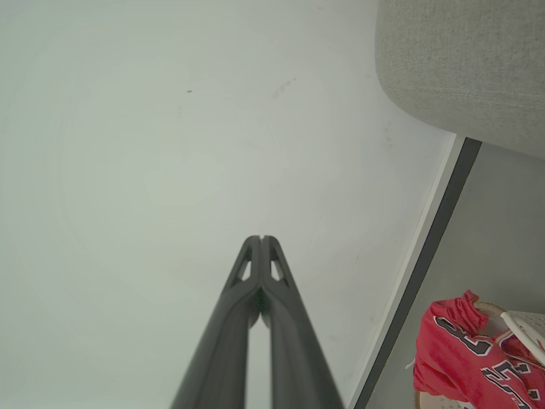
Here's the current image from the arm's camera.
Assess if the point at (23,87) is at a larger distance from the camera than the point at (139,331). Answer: No
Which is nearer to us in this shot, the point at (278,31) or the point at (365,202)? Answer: point at (278,31)
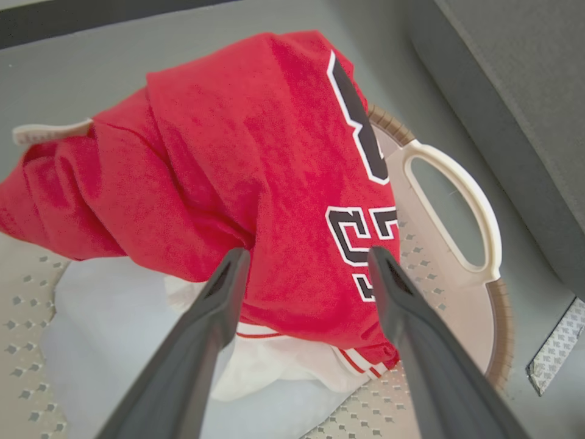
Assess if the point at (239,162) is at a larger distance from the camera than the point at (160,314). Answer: No
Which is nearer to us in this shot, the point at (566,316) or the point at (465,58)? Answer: point at (465,58)
